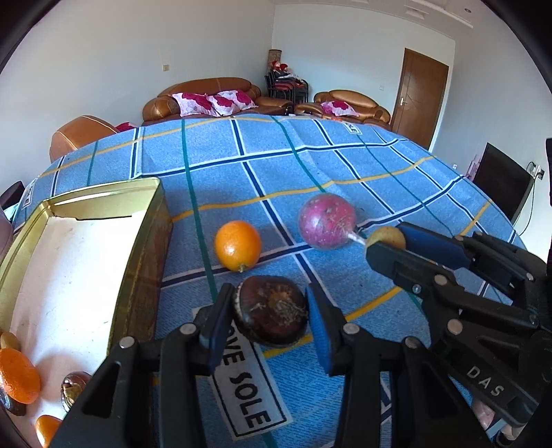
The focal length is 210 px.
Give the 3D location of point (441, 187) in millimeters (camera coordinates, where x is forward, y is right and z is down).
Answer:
(273, 302, -85)

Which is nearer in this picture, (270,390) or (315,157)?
(270,390)

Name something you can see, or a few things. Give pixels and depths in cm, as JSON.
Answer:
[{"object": "blue checked cloth", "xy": [345, 165], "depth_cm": 29.5}, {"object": "dark brown fruit", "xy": [271, 315], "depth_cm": 9.3}]

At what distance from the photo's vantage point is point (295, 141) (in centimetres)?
29.8

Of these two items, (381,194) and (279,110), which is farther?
(279,110)

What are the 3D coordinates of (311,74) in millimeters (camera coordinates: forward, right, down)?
(3081, 775, -3043)

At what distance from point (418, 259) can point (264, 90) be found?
428.3 centimetres

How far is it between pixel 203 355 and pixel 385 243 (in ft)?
0.338

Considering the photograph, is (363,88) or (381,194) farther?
(363,88)

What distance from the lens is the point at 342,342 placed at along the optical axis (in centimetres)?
7.1

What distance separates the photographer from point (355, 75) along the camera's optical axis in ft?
9.011

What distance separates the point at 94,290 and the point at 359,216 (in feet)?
0.902

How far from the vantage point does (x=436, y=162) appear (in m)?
0.304

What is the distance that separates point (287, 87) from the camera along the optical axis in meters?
2.995

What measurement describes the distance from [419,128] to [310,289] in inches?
171.51

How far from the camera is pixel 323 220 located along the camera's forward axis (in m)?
0.162

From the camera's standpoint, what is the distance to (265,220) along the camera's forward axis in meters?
0.213

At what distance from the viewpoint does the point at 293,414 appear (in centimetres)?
8.9
